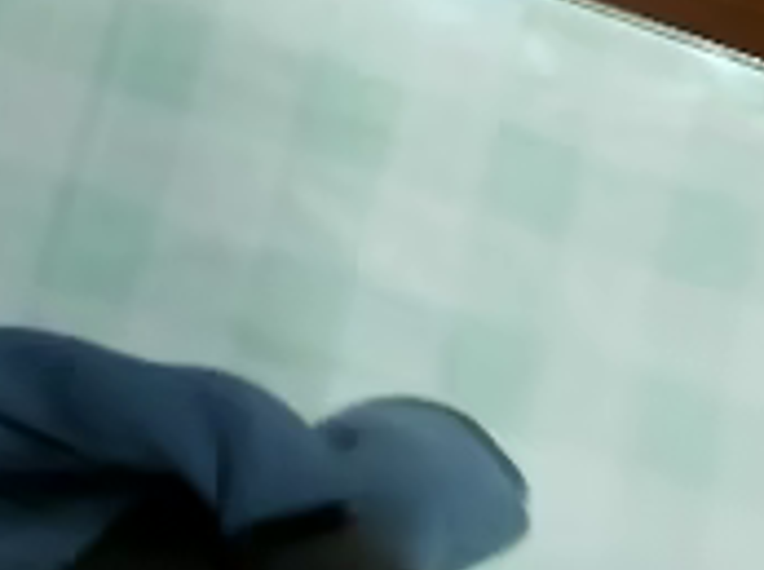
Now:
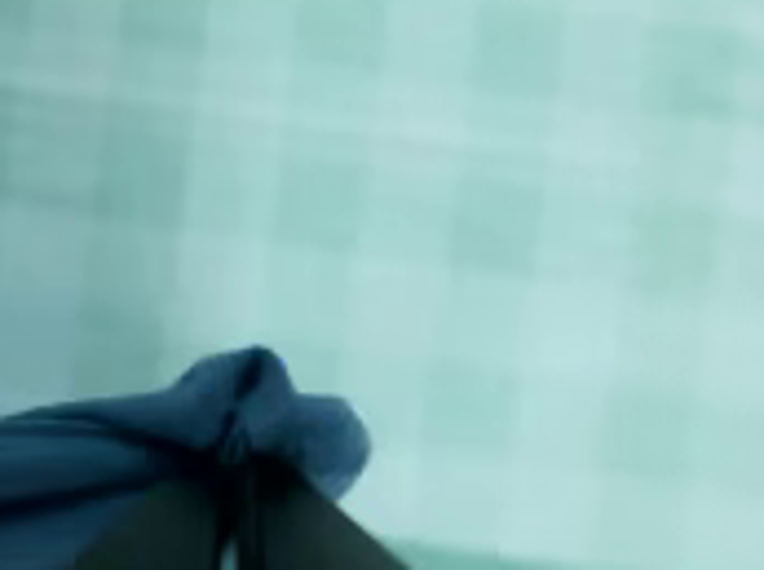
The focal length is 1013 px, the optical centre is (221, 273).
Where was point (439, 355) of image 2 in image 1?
out of view
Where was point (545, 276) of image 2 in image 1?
out of view
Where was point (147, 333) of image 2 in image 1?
out of view
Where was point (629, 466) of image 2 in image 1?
out of view
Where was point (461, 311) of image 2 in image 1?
out of view
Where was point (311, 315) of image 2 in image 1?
out of view
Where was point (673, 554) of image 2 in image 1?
out of view
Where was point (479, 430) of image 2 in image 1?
out of view
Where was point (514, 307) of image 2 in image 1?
out of view
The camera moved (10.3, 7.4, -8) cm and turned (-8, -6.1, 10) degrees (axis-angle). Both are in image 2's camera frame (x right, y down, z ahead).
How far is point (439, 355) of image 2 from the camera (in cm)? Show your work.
Match in image 1: out of view, so can't triangulate
Depth ≈ 46.0 cm
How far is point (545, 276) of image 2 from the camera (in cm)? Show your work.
Match in image 1: out of view, so can't triangulate
Depth ≈ 46.2 cm
